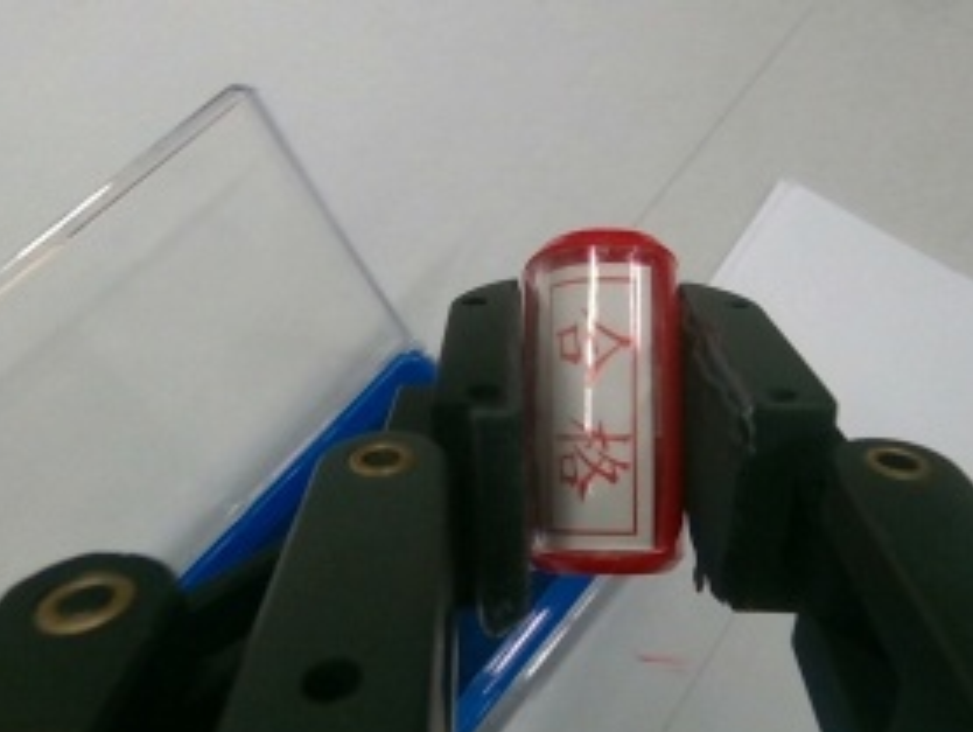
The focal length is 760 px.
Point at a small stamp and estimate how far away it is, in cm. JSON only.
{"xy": [600, 422], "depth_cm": 10.1}
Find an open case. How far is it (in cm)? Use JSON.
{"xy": [274, 495], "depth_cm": 20.0}
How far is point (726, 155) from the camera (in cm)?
26.5
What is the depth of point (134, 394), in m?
0.230
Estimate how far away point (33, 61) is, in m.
0.279
